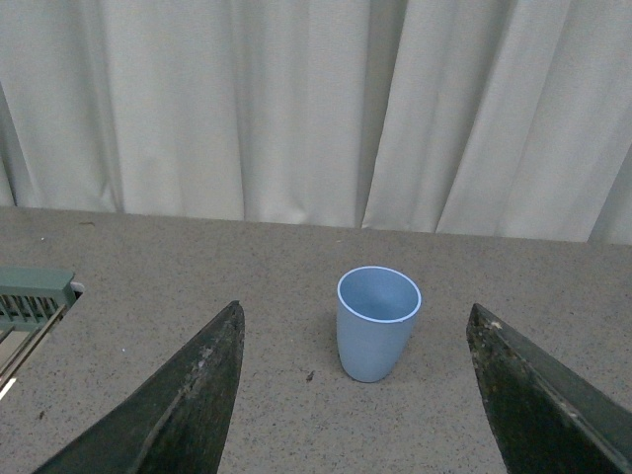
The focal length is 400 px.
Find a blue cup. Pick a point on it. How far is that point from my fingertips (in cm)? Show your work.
Where the fingertips would meet: at (349, 326), depth ~ 10.2 cm
Blue cup: at (378, 298), depth ~ 42.3 cm
Ahead = object depth - fingertip depth = 42.3 - 10.2 = 32.1 cm
Right of the fingertips ~ 5.9 cm
Down from the fingertips ~ 3.8 cm
Total distance = sqrt(ahead**2 + right**2 + down**2) = sqrt(32.1**2 + 5.9**2 + 3.8**2) = 32.9 cm
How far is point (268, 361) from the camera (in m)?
0.430
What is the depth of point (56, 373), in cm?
40.2
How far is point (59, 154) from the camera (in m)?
0.633
